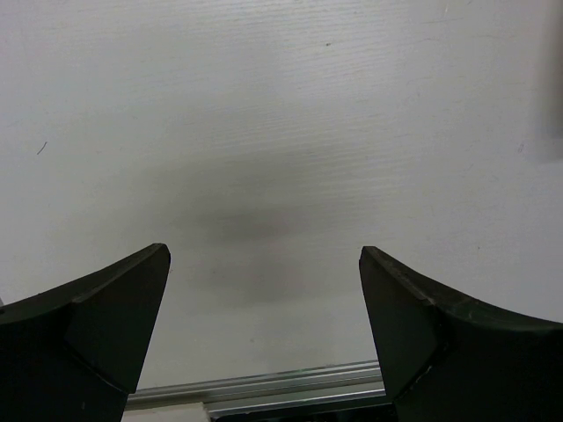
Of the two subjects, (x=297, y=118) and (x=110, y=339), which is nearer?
(x=110, y=339)

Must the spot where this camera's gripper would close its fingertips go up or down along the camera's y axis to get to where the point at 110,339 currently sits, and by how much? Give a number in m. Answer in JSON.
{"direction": "down", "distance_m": 0.020}

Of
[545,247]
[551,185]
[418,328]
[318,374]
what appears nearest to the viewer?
[418,328]

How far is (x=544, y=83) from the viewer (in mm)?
249

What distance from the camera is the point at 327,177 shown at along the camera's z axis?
0.270 m

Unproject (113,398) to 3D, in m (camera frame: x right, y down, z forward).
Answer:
(-0.048, 0.055, 0.102)

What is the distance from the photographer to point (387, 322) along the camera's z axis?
112 millimetres

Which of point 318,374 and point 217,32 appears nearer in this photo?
point 217,32

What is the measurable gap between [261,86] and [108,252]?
7.26 inches

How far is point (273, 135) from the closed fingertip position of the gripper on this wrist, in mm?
130

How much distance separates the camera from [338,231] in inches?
11.37

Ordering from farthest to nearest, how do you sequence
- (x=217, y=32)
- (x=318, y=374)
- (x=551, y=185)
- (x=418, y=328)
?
(x=318, y=374), (x=551, y=185), (x=217, y=32), (x=418, y=328)

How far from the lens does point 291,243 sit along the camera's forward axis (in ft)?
0.957

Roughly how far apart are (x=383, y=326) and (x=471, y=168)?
0.210m

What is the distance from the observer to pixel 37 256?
0.941 feet

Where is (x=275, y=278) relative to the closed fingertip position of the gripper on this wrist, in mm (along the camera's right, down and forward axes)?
(6, 40, 155)

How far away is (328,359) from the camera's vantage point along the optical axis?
0.345m

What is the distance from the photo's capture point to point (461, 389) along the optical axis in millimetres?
68

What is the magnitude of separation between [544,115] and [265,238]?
23.3 cm

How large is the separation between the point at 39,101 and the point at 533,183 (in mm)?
382

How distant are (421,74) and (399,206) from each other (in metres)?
0.101

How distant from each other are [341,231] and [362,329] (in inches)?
4.28

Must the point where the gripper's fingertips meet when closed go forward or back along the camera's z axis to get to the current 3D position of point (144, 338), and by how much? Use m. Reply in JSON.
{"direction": "back", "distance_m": 0.024}

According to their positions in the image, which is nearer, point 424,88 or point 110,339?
point 110,339

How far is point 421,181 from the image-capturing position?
274 mm

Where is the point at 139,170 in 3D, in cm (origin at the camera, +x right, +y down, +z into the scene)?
(-10.3, -3.4, 26.1)

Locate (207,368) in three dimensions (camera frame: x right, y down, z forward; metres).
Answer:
(-0.068, 0.155, 0.344)
